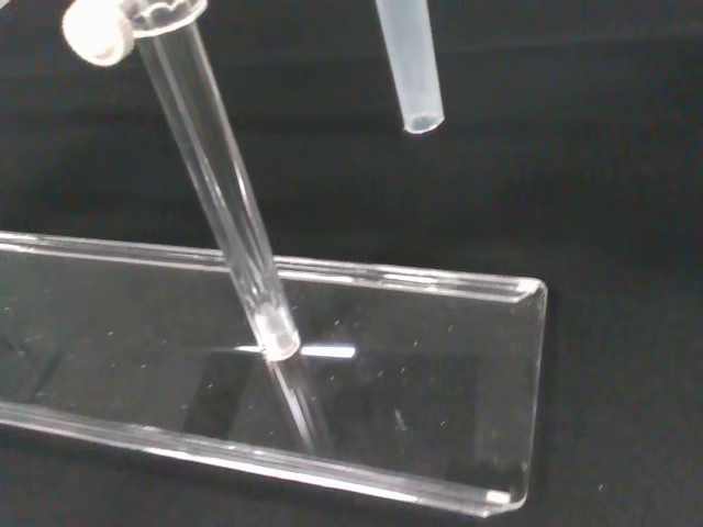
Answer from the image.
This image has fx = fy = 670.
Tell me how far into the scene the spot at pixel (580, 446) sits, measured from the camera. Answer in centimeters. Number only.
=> 22.6
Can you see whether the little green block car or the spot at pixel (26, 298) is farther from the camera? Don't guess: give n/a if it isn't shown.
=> n/a
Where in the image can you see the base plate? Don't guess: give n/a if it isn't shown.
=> (416, 362)
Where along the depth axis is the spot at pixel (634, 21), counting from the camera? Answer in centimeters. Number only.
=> 40.7
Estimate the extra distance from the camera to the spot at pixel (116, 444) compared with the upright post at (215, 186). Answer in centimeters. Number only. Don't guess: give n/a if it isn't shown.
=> 5.5
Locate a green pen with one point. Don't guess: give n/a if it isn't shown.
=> n/a
